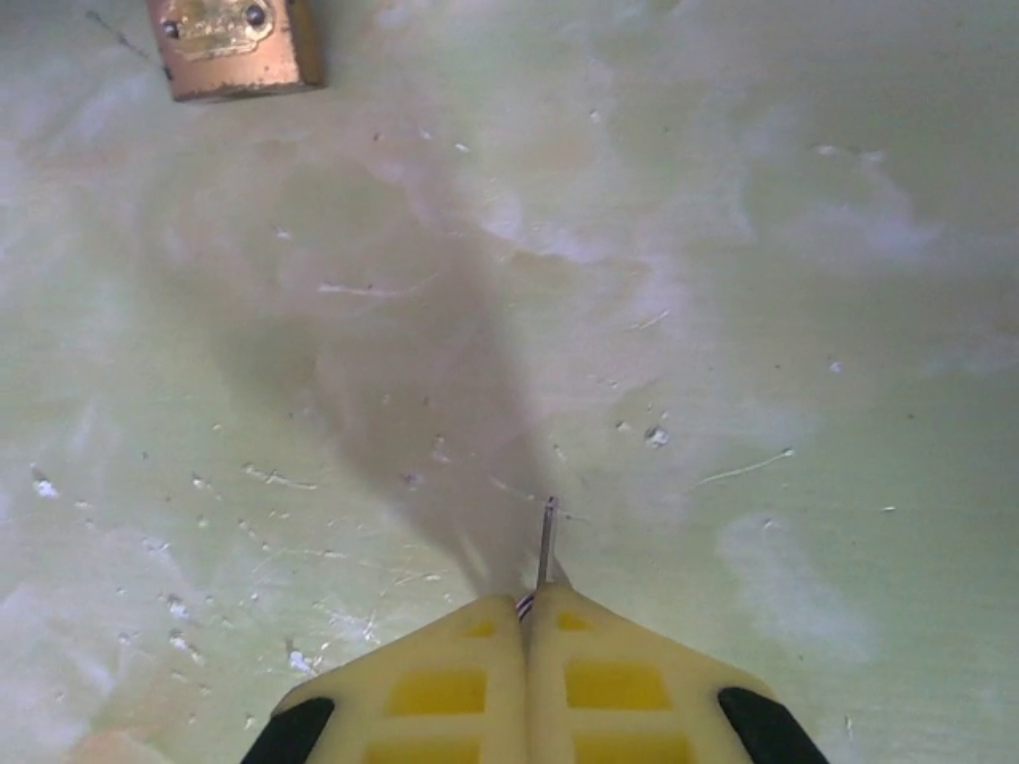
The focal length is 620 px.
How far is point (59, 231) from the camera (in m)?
0.137
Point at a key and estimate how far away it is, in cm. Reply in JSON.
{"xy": [548, 541], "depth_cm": 10.2}
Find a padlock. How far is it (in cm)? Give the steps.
Location: (230, 40)
Endpoints: (160, 50), (320, 50)
Size in pixels = 320 − 160 = 160 px
Real size ≈ 3.1 cm
Depth = focal length × real size / size in pixels = 620 × 3.1 / 160 = 12.0 cm
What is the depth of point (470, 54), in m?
0.117
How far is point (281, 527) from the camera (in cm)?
11.4
